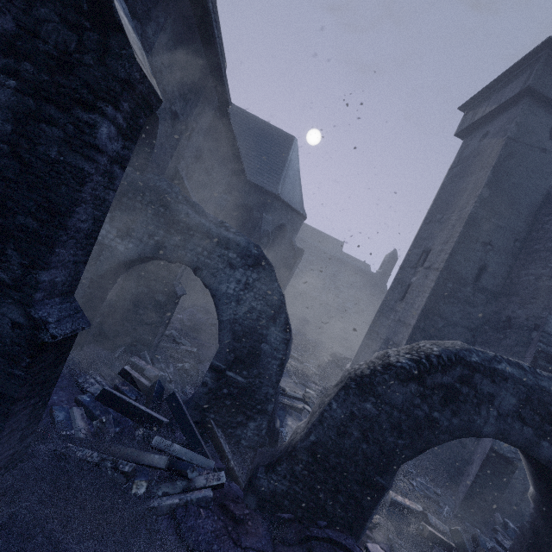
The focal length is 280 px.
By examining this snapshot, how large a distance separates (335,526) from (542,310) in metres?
9.03

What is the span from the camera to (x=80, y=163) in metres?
2.68

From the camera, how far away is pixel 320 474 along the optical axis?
4.33m

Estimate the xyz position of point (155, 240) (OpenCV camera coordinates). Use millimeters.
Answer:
(-2425, -721, 5562)

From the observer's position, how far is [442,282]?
33.9 feet

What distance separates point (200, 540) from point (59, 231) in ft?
12.9

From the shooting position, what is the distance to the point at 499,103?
37.0ft

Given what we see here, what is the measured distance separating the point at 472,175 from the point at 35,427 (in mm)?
14852

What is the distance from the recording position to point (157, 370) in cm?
648

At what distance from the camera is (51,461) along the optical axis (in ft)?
11.5

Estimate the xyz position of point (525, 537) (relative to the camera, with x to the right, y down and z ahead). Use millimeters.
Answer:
(4386, 4598, 4848)

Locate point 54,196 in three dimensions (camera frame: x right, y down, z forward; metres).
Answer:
(-2.16, -0.78, 2.70)

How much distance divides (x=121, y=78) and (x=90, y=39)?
1.40 feet

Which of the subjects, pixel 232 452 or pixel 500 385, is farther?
pixel 232 452

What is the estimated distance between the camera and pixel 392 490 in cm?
642

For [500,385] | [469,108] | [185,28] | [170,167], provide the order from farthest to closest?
1. [469,108]
2. [170,167]
3. [185,28]
4. [500,385]

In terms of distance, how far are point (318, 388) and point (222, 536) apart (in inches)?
324

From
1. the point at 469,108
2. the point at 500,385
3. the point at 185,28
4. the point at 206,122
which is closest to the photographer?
the point at 500,385

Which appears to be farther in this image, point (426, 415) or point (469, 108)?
point (469, 108)

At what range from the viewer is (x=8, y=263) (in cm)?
273

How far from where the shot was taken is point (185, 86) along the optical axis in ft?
18.5

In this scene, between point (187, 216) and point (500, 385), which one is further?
point (187, 216)

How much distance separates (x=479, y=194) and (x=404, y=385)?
9531 millimetres
